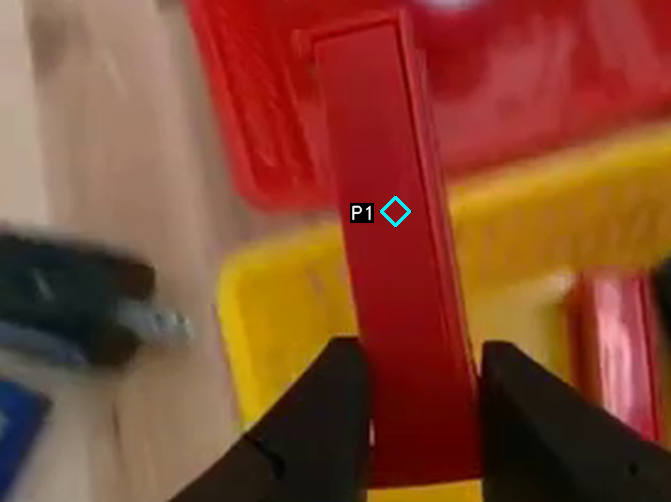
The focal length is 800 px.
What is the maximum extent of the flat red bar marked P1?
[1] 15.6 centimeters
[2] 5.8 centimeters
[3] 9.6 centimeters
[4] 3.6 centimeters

2

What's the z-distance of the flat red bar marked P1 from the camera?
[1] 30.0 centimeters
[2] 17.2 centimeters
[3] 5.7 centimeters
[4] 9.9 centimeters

4

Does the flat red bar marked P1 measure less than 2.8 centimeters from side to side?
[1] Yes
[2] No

1

